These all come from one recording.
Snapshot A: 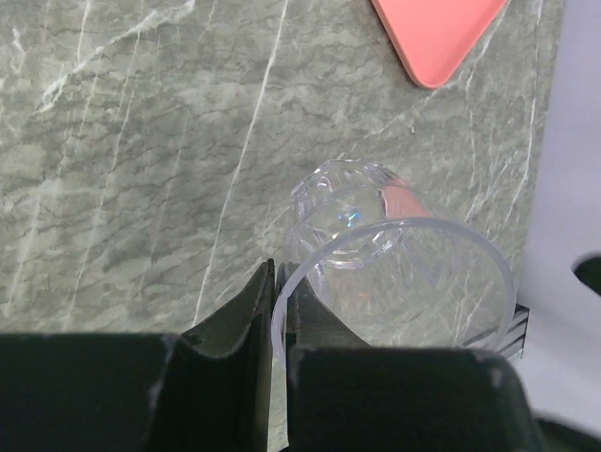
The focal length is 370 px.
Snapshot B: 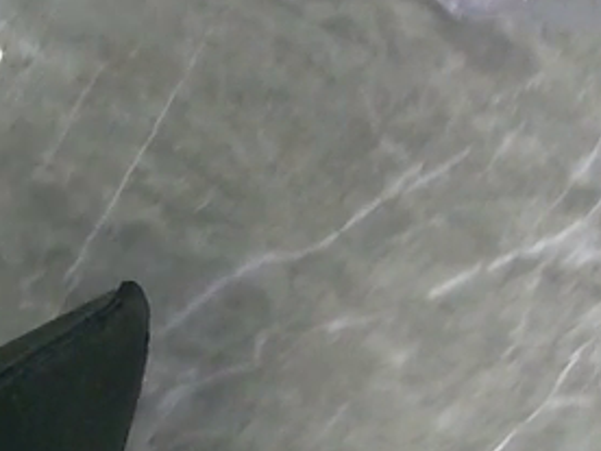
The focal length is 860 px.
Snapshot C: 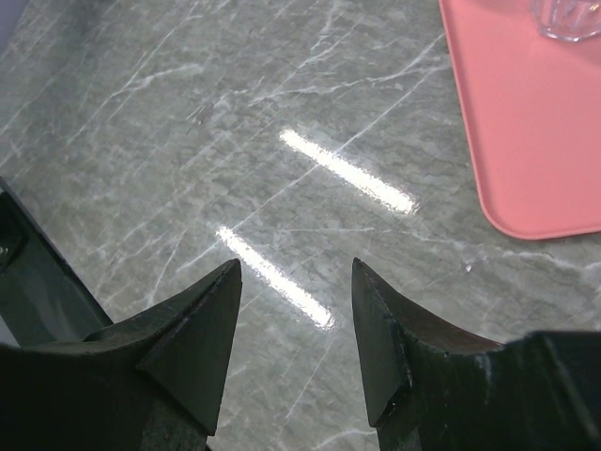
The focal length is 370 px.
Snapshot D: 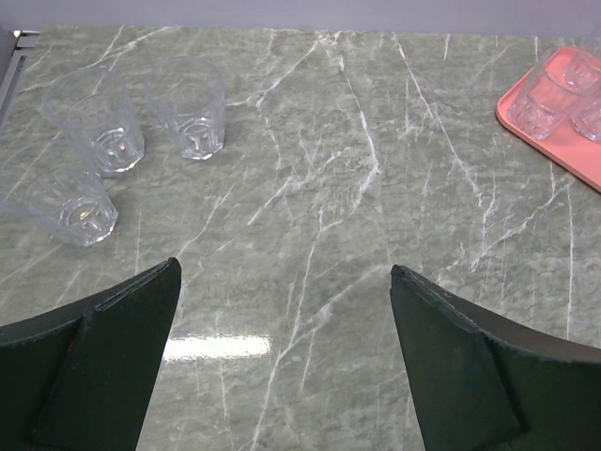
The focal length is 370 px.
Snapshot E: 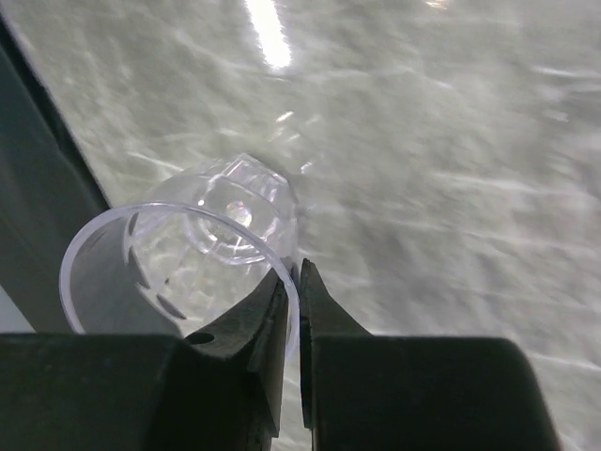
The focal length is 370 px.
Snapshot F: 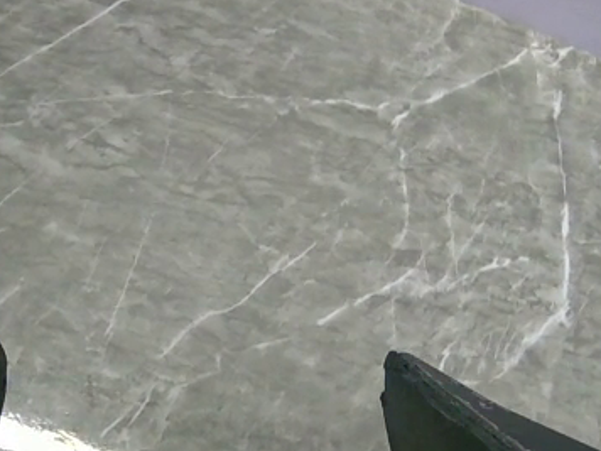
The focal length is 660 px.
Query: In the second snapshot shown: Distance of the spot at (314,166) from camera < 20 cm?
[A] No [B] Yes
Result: A
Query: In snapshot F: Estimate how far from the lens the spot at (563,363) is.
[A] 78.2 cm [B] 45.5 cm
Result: B
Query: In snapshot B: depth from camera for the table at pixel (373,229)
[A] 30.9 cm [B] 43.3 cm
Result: A
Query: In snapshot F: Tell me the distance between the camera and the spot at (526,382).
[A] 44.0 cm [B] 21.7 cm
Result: A
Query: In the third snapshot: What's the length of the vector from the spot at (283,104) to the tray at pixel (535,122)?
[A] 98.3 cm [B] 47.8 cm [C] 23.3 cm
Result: C
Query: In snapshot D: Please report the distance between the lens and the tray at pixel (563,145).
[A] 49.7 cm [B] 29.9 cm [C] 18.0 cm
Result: A
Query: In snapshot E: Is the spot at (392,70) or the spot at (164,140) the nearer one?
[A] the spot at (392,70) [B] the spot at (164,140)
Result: A
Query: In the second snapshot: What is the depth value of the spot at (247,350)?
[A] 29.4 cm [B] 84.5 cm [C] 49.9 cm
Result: A
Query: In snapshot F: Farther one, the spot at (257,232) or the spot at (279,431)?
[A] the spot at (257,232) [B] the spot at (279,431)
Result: A
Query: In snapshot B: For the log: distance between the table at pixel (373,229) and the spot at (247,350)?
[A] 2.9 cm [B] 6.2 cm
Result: B
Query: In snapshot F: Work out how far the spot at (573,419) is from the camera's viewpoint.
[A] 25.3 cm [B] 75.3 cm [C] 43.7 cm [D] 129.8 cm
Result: C
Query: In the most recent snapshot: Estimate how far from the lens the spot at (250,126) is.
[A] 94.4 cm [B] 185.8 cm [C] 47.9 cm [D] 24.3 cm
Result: C
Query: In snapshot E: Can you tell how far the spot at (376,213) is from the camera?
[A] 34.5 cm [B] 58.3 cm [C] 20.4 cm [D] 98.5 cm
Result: C
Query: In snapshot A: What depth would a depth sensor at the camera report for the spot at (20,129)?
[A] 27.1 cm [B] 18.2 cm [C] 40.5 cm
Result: B
